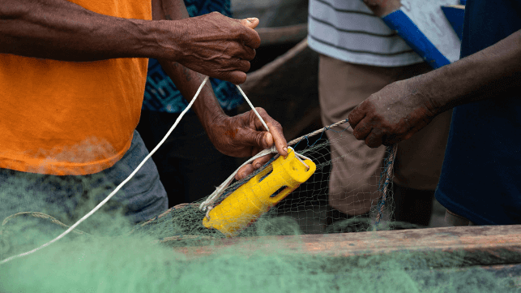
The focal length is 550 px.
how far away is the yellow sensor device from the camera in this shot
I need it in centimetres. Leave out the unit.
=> 84.7
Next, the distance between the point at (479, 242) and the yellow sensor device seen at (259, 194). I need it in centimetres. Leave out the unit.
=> 32.3
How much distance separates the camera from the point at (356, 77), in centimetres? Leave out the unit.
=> 126.6
